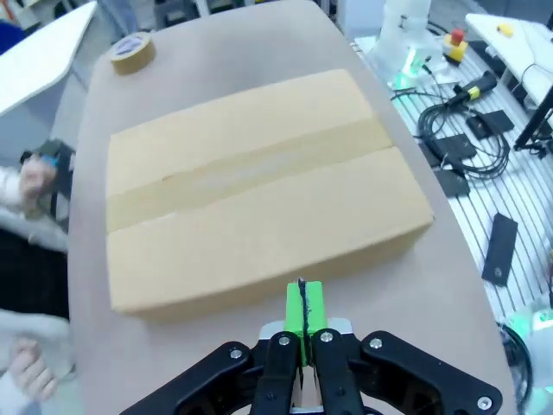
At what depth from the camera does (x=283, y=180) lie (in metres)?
0.334

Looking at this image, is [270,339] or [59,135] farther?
[59,135]

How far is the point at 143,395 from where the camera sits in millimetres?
339

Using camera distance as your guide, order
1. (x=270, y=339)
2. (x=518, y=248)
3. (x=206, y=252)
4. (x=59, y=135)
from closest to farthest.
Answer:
(x=270, y=339) → (x=206, y=252) → (x=518, y=248) → (x=59, y=135)

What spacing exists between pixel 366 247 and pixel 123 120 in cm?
50.3

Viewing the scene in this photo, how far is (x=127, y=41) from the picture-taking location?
0.607m

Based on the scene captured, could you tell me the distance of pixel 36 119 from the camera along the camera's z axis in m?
1.959

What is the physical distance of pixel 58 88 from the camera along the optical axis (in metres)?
2.114

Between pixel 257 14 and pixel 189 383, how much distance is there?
31.41 inches

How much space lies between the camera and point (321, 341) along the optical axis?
100 millimetres

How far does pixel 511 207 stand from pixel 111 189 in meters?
0.750

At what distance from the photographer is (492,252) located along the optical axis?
0.508 meters

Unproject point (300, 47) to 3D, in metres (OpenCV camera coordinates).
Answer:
(0.052, -0.343, 0.593)

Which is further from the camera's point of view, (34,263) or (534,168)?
(534,168)

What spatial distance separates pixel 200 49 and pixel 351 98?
0.416m

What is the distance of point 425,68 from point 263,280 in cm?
69.3

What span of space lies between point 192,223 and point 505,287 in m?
0.580

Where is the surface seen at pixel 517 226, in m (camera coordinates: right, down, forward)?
(0.506, 0.032, 0.517)

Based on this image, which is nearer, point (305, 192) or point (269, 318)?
point (305, 192)

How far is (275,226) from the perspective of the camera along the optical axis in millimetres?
312

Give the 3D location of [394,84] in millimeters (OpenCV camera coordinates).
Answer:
(308, -329, 725)

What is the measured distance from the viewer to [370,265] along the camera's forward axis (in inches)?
15.29

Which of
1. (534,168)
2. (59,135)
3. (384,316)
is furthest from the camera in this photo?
(59,135)
